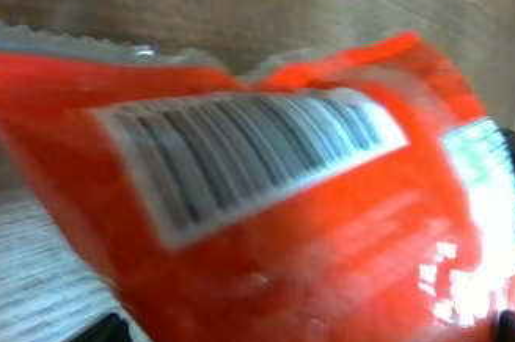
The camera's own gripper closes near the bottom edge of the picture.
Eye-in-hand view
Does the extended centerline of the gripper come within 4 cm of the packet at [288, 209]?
Yes.
